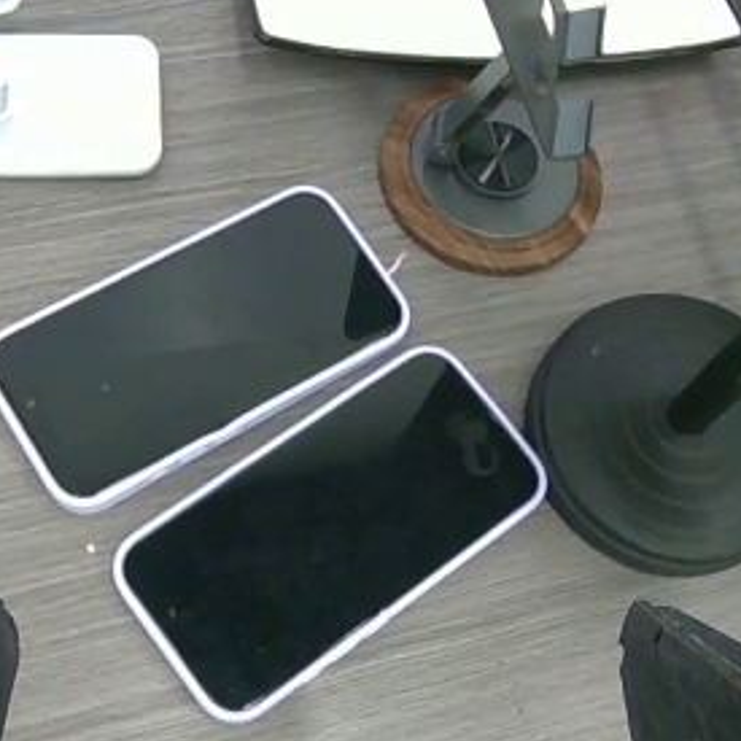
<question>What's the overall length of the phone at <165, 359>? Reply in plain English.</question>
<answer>Judging from the image, the phone at <165, 359> is about 151 mm long.</answer>
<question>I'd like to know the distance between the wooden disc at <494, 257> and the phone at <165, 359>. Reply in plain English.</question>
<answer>The distance from the wooden disc at <494, 257> to the phone at <165, 359> is 137 mm.</answer>
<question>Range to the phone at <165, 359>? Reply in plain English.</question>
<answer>The phone at <165, 359> appears at a camera distance of 383 mm.</answer>
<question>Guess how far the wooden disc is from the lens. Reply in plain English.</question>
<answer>The wooden disc has a depth from the camera of 419 mm.</answer>
